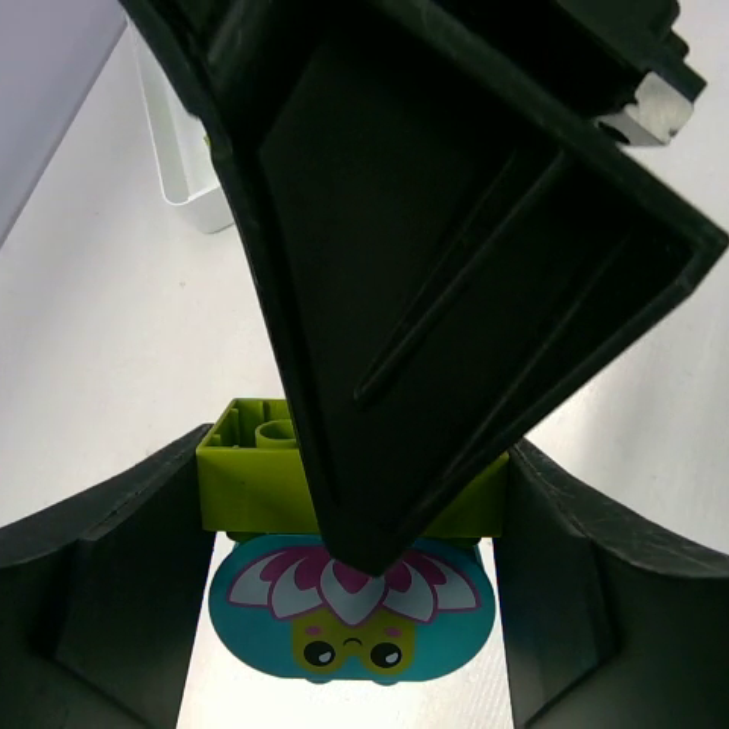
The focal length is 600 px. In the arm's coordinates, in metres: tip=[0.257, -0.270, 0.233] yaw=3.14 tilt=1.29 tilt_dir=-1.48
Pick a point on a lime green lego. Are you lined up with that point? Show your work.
Lime green lego: at (254, 479)
Where the gripper would land, going straight down: (472, 542)
Offset right in the image: about -0.009 m
Offset up in the image: about -0.016 m (as if seen from straight overhead; perspective puts the point's pixel above the landing spot)
Image right, in the arm's axes = (cos(yaw), sin(yaw)) = (cos(3.14), sin(3.14)) = (-1.000, 0.002)
Image up, in the arm's axes = (-sin(yaw), cos(yaw)) = (-0.002, -1.000)
Move = offset right * image right + offset up * image up = -0.009 * (-1.000, 0.002) + (-0.016) * (-0.002, -1.000) = (0.009, 0.016) m
New position = tip + move = (0.257, -0.270) + (0.009, 0.016) = (0.266, -0.254) m
Length of the move = sqrt(0.009^2 + 0.016^2) = 0.018 m
Lined up (within 0.02 m)? 0.018 < 0.02, so yes
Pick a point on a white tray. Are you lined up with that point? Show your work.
White tray: at (181, 175)
Where the gripper would land, going straight down: (472, 542)
Offset right in the image: about -0.220 m
Offset up in the image: about 0.299 m
Image right, in the arm's axes = (cos(yaw), sin(yaw)) = (cos(3.14), sin(3.14)) = (-1.000, 0.002)
Image up, in the arm's axes = (-sin(yaw), cos(yaw)) = (-0.002, -1.000)
Move = offset right * image right + offset up * image up = -0.220 * (-1.000, 0.002) + 0.299 * (-0.002, -1.000) = (0.219, -0.299) m
New position = tip + move = (0.257, -0.270) + (0.219, -0.299) = (0.476, -0.569) m
Length of the move = sqrt(0.219^2 + (-0.299)^2) = 0.371 m
Lined up (within 0.02 m)? 0.371 >= 0.02, so no
